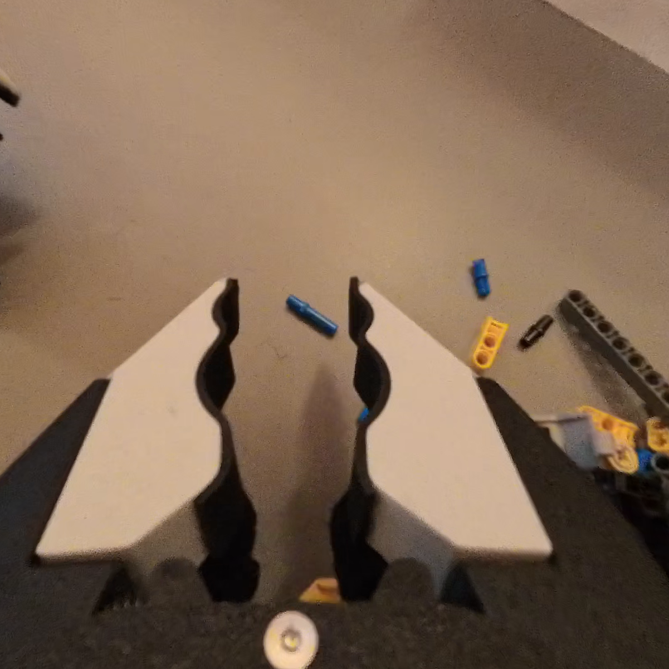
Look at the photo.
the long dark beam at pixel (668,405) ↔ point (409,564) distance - 15 centimetres
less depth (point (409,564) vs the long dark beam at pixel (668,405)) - point (409,564)
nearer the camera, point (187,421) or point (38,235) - point (187,421)
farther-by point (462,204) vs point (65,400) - 4 centimetres
